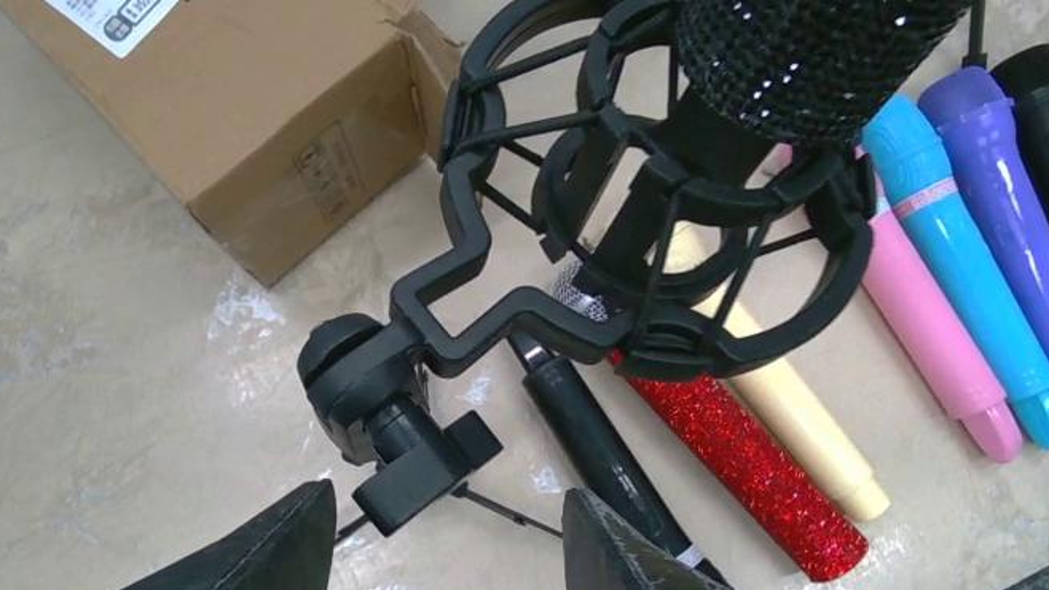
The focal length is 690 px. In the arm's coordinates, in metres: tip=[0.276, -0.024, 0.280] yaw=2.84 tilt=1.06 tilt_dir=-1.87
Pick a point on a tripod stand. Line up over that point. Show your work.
Tripod stand: at (364, 367)
Where the gripper would land: (448, 499)
Gap right in the picture ≈ -0.011 m
Gap up in the picture ≈ 0.020 m
Picture right, in the arm's axes = (cos(yaw), sin(yaw)) = (cos(2.84), sin(2.84)) = (-0.955, 0.297)
Picture up, in the arm's axes = (-sin(yaw), cos(yaw)) = (-0.297, -0.955)
Move = gap right * picture right + gap up * picture up = -0.011 * (-0.955, 0.297) + 0.020 * (-0.297, -0.955) = (0.005, -0.022) m
Target = tip + move = (0.276, -0.024) + (0.005, -0.022) = (0.281, -0.046) m
Length of the move = sqrt(0.005^2 + (-0.022)^2) = 0.023 m
Lined up already (within 0.02 m)? 0.023 >= 0.02, so no
